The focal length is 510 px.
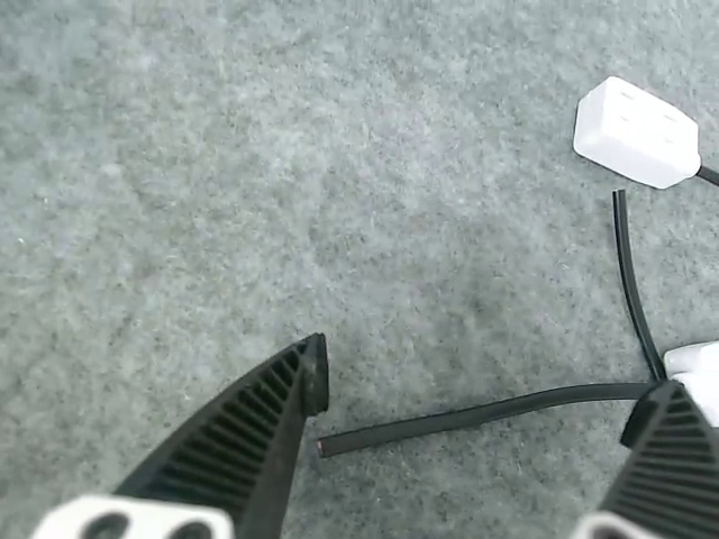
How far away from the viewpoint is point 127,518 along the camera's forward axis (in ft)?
0.229

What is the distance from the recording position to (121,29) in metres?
0.168

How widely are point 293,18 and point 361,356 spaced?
127mm

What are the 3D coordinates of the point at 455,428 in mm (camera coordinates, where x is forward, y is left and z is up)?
(157, -27, -49)

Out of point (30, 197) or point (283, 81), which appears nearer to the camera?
point (30, 197)

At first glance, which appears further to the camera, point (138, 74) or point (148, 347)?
point (138, 74)

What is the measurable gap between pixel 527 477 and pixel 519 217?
0.299 feet

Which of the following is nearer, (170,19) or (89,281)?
(89,281)

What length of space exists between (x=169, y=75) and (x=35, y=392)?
105mm

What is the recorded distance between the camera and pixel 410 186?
0.595 feet

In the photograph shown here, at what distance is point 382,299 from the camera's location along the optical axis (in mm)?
165

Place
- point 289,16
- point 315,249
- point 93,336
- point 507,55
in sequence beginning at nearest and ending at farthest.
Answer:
1. point 93,336
2. point 315,249
3. point 289,16
4. point 507,55

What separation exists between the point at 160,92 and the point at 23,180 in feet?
0.160

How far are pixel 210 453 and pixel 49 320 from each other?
0.077m

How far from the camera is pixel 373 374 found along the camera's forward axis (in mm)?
157

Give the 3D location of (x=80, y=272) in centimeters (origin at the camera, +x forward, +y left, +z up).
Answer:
(14.2, 8.1, -0.1)

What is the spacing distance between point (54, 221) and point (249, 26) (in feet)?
0.312

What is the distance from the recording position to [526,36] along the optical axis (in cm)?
22.4

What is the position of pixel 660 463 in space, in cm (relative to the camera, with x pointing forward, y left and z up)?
(9.7, -5.5, -3.7)

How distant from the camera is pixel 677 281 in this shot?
20.7 centimetres

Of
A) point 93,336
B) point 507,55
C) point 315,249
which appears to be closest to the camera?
point 93,336

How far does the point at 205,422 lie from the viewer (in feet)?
0.309

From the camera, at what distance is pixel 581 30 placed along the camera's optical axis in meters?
0.237
